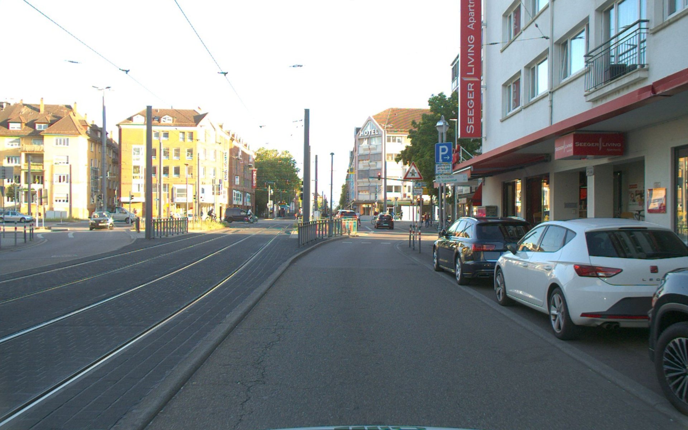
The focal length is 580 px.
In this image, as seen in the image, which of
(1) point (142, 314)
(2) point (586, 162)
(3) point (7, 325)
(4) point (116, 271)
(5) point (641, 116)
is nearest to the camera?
(3) point (7, 325)

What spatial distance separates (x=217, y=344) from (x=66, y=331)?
205 centimetres

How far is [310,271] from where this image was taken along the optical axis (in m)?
15.3

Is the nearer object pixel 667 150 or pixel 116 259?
pixel 667 150

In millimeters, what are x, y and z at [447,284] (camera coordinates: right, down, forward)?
(2178, 1554, 12866)

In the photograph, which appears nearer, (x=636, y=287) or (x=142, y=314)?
(x=636, y=287)

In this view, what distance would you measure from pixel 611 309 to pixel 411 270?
30.8 feet

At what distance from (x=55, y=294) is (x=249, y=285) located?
344 cm

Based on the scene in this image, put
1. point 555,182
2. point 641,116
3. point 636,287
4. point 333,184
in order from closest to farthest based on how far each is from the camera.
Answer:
point 636,287 → point 641,116 → point 555,182 → point 333,184

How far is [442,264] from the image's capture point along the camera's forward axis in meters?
15.2

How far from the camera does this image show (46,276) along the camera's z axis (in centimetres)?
1291

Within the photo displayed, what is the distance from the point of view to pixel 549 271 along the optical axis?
7705 millimetres

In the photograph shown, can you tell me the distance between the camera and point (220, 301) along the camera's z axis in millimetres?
9466

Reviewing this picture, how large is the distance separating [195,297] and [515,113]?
16.5 meters

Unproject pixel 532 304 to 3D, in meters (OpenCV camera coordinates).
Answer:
(2.65, 1.29, 8.38)

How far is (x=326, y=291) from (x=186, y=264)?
6100 mm

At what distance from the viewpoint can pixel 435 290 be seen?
38.8 ft

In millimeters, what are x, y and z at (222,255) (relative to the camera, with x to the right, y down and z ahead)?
(-4194, 1381, 19074)

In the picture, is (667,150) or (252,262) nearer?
(667,150)

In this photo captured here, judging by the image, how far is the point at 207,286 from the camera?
11411 mm

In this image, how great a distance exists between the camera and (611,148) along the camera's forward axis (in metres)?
13.8

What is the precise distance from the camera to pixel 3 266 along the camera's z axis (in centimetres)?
1645

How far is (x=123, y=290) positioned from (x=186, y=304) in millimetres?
2119
